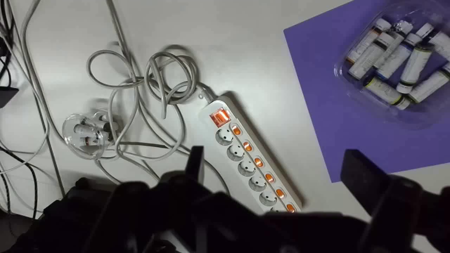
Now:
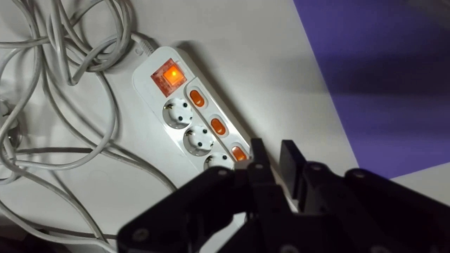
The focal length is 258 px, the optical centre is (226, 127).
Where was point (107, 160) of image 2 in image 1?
[178, 155]
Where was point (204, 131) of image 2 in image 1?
[239, 146]
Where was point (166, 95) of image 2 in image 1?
[218, 126]
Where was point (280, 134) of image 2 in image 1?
[283, 149]
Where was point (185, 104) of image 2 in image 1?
[227, 130]
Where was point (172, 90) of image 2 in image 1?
[222, 124]
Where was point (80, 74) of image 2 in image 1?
[165, 108]
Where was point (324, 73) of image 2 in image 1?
[312, 118]
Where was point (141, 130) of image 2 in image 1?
[199, 138]
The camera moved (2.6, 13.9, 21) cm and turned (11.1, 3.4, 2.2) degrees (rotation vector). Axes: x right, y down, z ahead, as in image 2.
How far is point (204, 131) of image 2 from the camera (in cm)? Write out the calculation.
Match in image 1: (239, 146)
Lens distortion: small
With the camera's turn undone = (239, 146) rotated by (-11.1, -3.4, -2.2) degrees = (226, 197)
Shift in y = 197 - 131 = 66 px
Pixels from centre = 197 - 127 = 70 px
Depth = (focal length * move down - pixels from centre * move ahead) / shift = (258 * 13.9 - 70 * 21) / 66 = (3586.2 - 1470) / 66 = 2116.2 / 66 = 32.1 cm
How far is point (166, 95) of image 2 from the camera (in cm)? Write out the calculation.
Match in image 1: (218, 126)
Lens distortion: small
With the camera's turn undone = (218, 126) rotated by (-11.1, -3.4, -2.2) degrees = (203, 177)
Shift in y = 177 - 95 = 82 px
Pixels from centre = 177 - 127 = 50 px
Depth = (focal length * move down - pixels from centre * move ahead) / shift = (258 * 13.9 - 50 * 21) / 82 = (3586.2 - 1050) / 82 = 2536.2 / 82 = 30.9 cm
